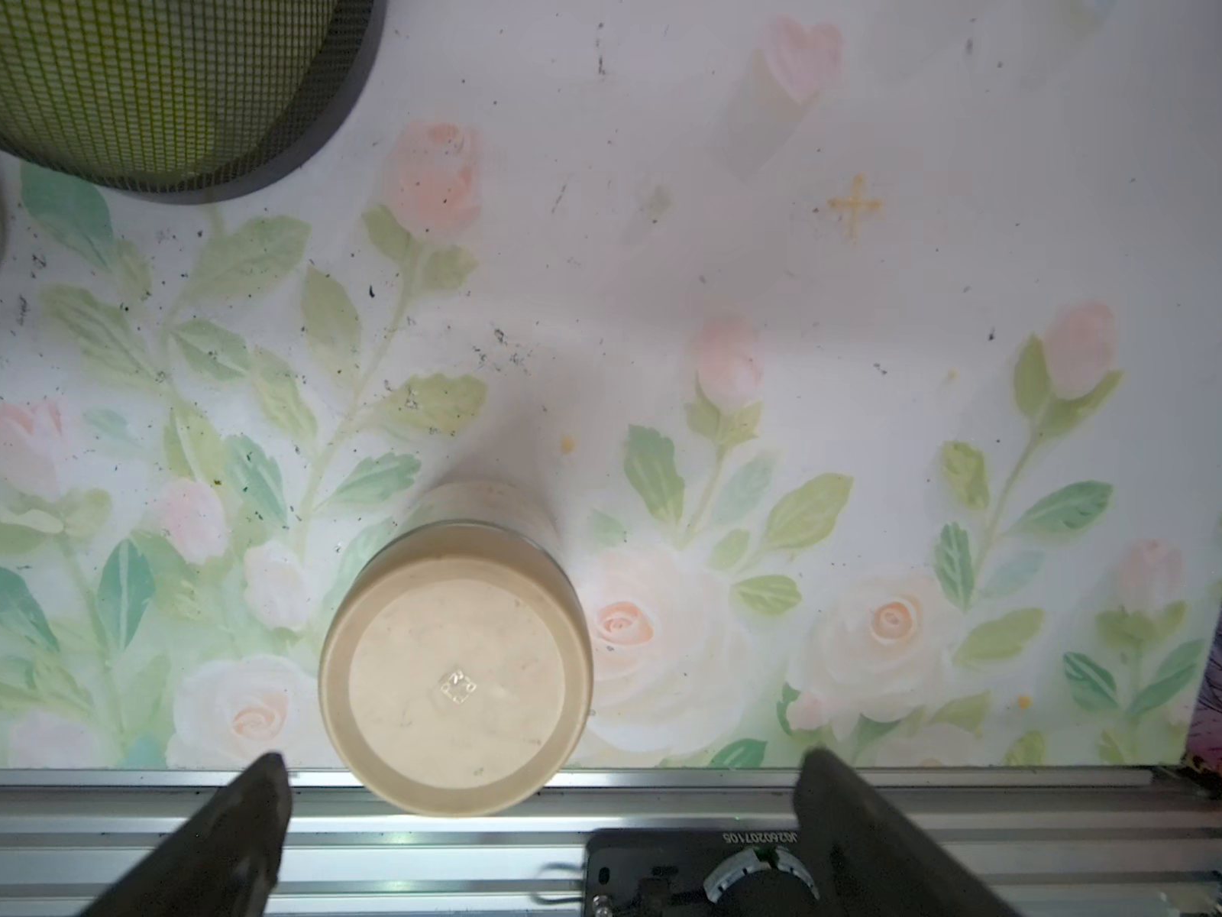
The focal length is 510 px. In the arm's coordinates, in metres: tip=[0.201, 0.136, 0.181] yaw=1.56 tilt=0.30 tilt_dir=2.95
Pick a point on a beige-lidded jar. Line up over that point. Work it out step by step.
Beige-lidded jar: at (457, 651)
Where the gripper would land: (536, 628)
Gap right in the image ~ -0.023 m
Gap up in the image ~ -0.006 m
Image right, in the arm's axes = (cos(yaw), sin(yaw)) = (cos(1.56), sin(1.56)) = (0.011, 1.000)
Image up, in the arm's axes = (-sin(yaw), cos(yaw)) = (-1.000, 0.011)
Move = gap right * image right + gap up * image up = -0.023 * (0.011, 1.000) + (-0.006) * (-1.000, 0.011) = (0.006, -0.023) m
Goal = tip + move = (0.201, 0.136) + (0.006, -0.023) = (0.207, 0.113) m
Length of the move = sqrt(0.006**2 + (-0.023)**2) = 0.024 m
Already lined up (within 0.02 m)? 0.024 >= 0.02, so no
